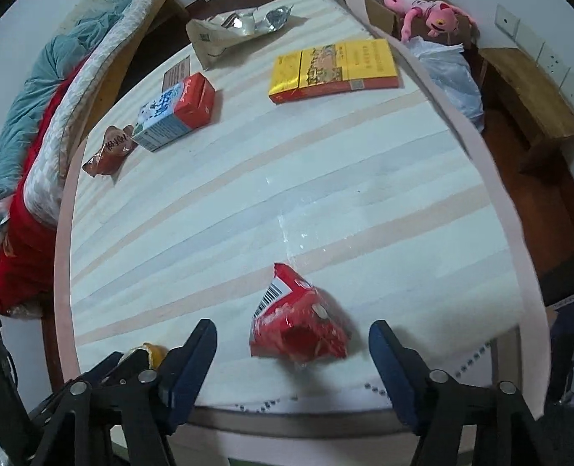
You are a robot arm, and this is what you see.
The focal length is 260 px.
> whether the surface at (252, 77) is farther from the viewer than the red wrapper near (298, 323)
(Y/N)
Y
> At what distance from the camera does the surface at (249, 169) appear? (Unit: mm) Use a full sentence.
Relative to the camera, the surface at (249, 169) sits at a depth of 189 mm.
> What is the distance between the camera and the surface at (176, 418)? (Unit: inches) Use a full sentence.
Measured from the camera, the surface at (176, 418) is 2.5 in away.
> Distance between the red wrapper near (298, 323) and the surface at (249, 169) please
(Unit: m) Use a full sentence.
Measured in 3D, the distance from the red wrapper near (298, 323) to the surface at (249, 169) is 0.119 m.
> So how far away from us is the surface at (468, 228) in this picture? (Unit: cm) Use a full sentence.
The camera sees the surface at (468, 228) at a depth of 12.3 cm.
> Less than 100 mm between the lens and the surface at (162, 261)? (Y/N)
N
